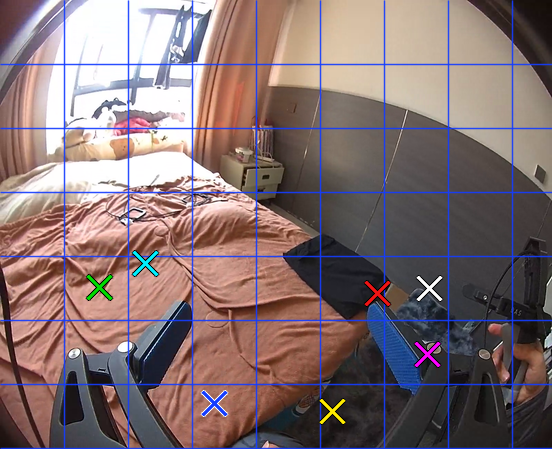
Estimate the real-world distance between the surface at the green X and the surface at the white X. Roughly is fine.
About 169 cm.
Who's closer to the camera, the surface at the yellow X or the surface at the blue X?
The surface at the blue X.
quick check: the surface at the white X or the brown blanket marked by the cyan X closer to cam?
The brown blanket marked by the cyan X.
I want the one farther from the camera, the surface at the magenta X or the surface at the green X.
The surface at the green X.
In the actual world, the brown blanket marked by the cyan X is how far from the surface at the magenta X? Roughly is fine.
About 66 cm.
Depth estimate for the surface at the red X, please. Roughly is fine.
About 58 cm.
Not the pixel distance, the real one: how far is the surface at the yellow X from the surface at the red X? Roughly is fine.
About 52 cm.
